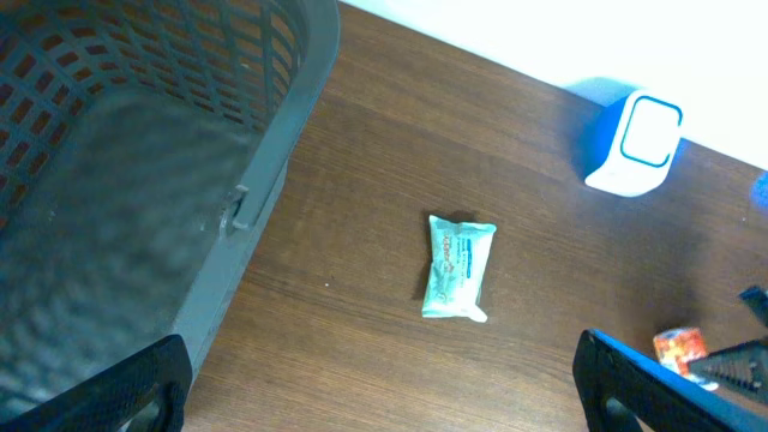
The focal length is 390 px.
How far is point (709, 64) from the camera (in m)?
0.484
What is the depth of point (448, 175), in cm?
53.5
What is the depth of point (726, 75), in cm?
49.1
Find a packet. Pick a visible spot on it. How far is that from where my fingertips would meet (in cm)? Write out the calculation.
Where the fingertips would meet: pixel (381, 355), depth ≈ 9.5 cm
Packet: pixel (462, 239), depth ≈ 49.2 cm
Forward = object depth - fingertip depth = 49.2 - 9.5 = 39.7 cm
Right of the fingertips ≈ 9.9 cm
Down from the fingertips ≈ -0.6 cm
Total distance = sqrt(forward^2 + right^2 + down^2) = sqrt(39.7^2 + 9.9^2 + (-0.6)^2) = 40.9 cm
